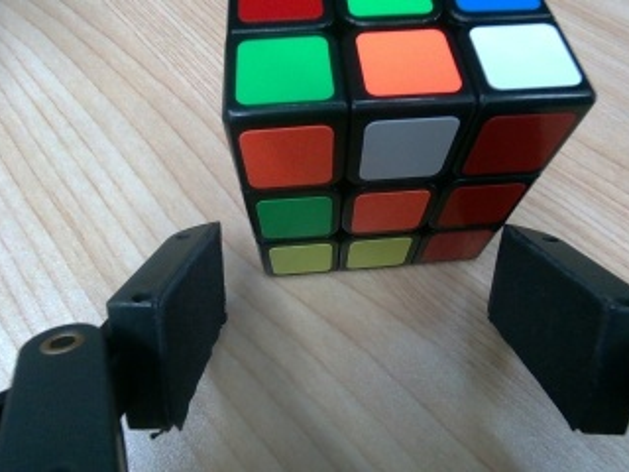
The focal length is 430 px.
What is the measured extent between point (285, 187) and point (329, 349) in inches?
1.88

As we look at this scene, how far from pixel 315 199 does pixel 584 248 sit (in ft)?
0.273

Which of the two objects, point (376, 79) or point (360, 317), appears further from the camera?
point (360, 317)

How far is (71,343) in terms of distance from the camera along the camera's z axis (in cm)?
6.1

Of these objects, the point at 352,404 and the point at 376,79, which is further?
the point at 352,404

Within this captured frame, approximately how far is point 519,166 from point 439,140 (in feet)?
0.054

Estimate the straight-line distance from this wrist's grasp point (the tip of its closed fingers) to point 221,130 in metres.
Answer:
0.061

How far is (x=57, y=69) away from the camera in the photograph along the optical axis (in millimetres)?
149

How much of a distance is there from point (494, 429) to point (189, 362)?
2.63 inches

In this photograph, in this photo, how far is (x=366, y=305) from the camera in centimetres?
10.6

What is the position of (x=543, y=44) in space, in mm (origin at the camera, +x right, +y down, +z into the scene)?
(33, -27, 60)

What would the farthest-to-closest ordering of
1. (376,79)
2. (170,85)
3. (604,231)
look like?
(170,85)
(604,231)
(376,79)

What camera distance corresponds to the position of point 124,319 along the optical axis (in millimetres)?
61

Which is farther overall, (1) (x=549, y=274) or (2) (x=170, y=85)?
(2) (x=170, y=85)

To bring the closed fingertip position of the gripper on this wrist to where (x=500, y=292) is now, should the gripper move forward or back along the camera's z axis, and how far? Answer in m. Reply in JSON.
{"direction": "back", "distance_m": 0.024}

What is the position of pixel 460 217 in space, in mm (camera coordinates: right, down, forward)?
(28, -4, 81)

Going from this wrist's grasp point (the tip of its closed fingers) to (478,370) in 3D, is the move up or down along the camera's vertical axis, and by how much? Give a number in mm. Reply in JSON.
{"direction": "down", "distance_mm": 23}

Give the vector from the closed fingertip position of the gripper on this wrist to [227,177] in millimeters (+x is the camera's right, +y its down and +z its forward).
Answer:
(-35, -26, 13)

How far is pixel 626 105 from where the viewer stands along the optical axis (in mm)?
139

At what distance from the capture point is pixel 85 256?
11.3 cm

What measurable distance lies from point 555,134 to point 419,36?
2.4 centimetres

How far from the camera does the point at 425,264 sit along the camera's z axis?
111 mm

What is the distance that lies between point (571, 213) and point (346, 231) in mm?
75

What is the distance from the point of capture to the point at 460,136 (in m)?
0.061

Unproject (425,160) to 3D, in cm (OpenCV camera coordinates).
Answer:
(1.7, -1.2, 6.5)

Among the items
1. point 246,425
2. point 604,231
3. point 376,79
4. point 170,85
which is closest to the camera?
point 376,79

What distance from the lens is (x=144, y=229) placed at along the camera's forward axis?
11.7 cm
